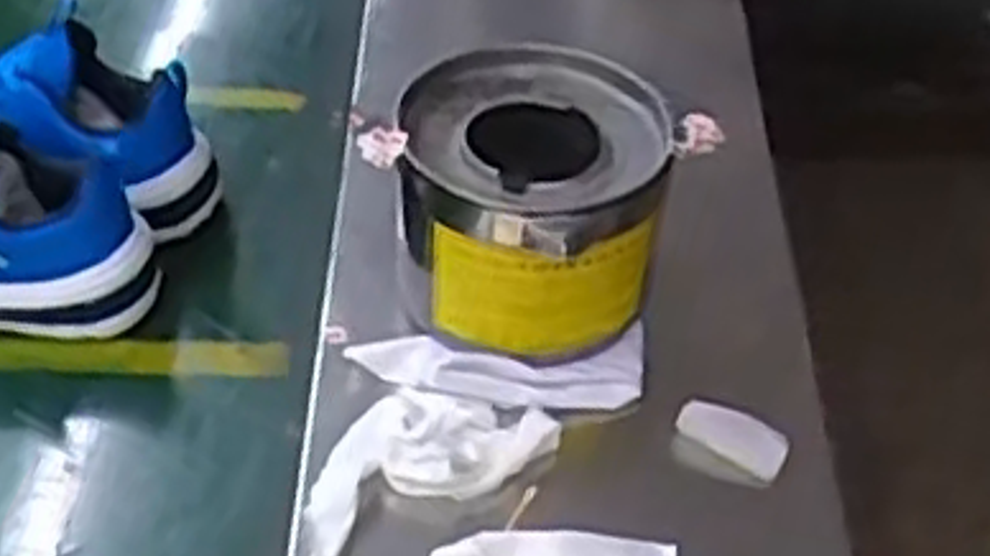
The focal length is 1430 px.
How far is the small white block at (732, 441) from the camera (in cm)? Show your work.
Endpoints: (674, 421), (783, 466)
Real span ≈ 6.1 cm
Span in pixels = √((783 − 674)² + (466 − 421)²) = 118 px
Distance from the camera = focal length × real span / span in pixels = 1430 × 6.1 / 118 = 73.9 cm
